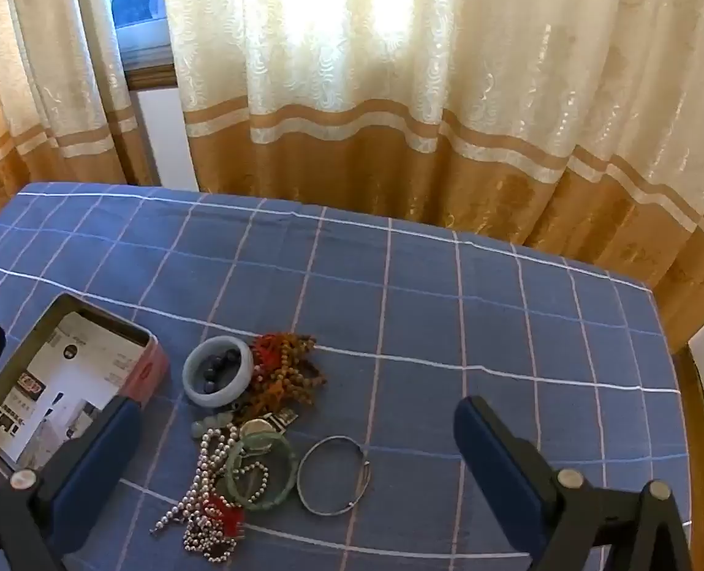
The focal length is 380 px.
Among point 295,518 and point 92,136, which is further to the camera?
point 92,136

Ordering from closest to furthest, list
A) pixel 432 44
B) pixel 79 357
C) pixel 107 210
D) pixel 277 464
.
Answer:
pixel 277 464
pixel 79 357
pixel 107 210
pixel 432 44

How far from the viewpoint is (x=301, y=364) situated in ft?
1.127

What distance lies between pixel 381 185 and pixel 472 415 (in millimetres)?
832

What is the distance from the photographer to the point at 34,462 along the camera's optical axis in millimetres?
236

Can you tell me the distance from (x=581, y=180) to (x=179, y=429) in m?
0.931

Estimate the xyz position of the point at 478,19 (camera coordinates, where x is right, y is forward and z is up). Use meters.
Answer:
(0.252, 0.532, 0.479)

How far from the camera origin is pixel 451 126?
0.720m

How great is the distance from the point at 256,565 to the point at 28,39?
39.93 inches

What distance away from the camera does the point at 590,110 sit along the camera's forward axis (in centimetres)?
61.1

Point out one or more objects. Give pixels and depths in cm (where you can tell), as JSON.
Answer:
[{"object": "thin silver bangle", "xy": [332, 473]}, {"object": "green bangle", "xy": [260, 472]}, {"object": "pearl necklace", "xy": [206, 493]}, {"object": "blue checked tablecloth", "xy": [428, 303], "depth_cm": 41.4}, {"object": "pale jade bangle", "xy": [217, 369]}]

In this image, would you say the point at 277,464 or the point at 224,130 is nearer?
the point at 277,464

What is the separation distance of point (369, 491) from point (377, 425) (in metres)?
0.062

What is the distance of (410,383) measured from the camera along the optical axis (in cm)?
34.9

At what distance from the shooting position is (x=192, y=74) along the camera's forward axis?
0.626 meters

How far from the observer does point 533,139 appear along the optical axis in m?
0.663

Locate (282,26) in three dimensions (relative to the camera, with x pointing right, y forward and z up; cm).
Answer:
(-10.7, 55.6, 47.5)

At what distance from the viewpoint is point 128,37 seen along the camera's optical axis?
0.682 metres
